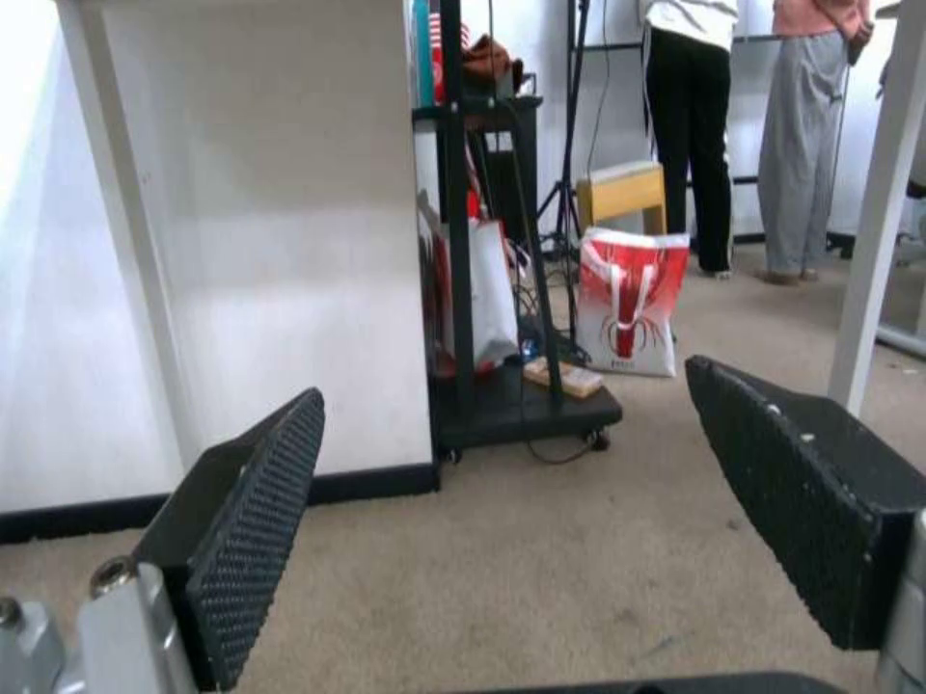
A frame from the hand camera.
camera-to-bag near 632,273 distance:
130 centimetres
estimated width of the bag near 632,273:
26 centimetres
